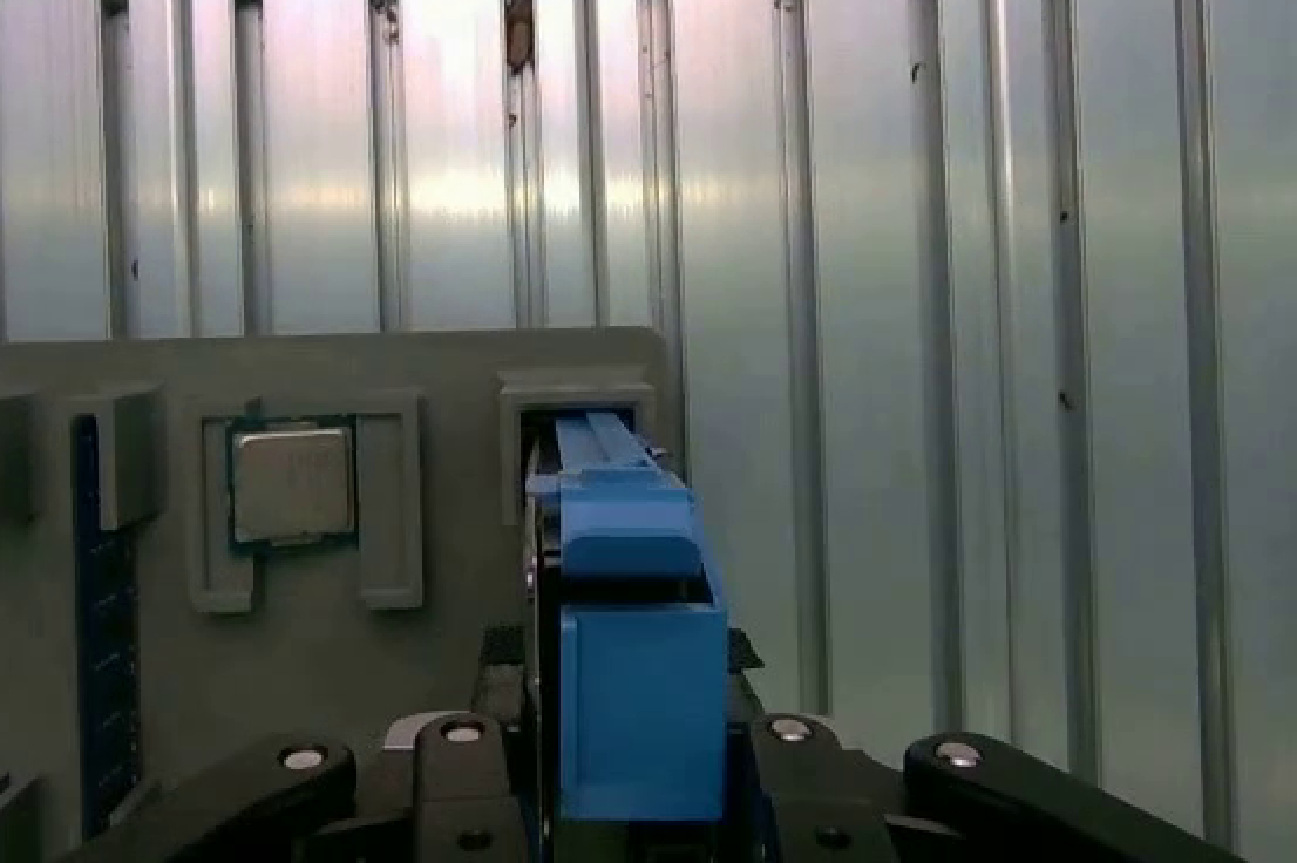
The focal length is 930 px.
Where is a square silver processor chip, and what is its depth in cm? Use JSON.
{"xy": [289, 470], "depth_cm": 25.6}
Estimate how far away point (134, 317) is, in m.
0.28
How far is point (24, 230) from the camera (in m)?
0.27
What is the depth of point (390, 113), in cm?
27.7
